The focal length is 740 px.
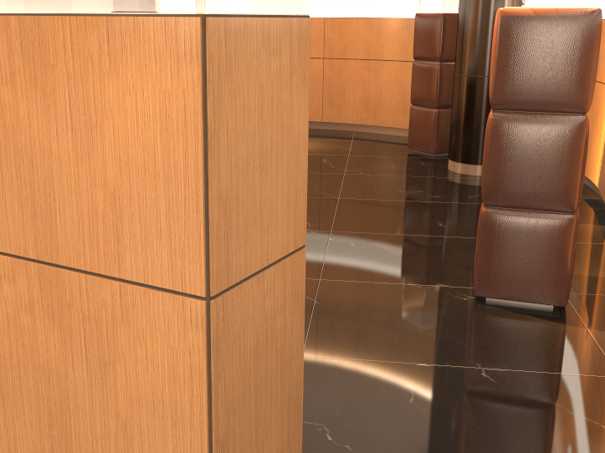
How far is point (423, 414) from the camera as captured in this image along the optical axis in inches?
111

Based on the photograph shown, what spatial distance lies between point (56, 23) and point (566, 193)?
9.45ft

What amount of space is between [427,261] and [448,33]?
3.86m

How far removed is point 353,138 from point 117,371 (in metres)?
7.89

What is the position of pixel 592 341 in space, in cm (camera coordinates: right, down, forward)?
(134, 53, 352)

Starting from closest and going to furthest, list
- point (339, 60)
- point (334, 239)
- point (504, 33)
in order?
point (504, 33)
point (334, 239)
point (339, 60)

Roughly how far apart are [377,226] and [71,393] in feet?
12.7

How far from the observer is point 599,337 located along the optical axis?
11.7 ft

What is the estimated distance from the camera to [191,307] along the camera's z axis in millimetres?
1407

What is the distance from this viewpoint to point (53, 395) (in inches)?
65.1

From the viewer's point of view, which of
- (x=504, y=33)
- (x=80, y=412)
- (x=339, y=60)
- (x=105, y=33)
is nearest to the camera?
(x=105, y=33)

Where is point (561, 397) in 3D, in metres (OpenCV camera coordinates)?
(1.02, 0.68, 2.99)

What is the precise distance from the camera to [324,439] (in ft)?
8.69

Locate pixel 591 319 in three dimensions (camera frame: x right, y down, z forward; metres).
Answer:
(1.44, 0.46, 3.77)

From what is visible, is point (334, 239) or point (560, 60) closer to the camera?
point (560, 60)

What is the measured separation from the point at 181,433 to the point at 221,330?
0.24m

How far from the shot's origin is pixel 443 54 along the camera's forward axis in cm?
773

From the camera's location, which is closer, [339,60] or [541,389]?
[541,389]

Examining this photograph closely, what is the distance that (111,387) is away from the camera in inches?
61.4

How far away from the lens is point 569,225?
3.71 m

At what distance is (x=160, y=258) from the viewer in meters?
1.41

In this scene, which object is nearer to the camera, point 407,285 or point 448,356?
point 448,356

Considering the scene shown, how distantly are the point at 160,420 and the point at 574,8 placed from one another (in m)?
2.85
